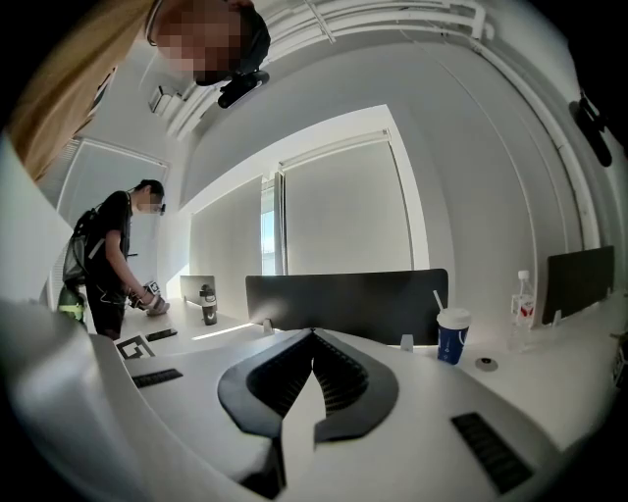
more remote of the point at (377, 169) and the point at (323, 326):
point at (377, 169)
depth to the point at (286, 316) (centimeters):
56.9
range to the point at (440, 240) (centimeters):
40.9
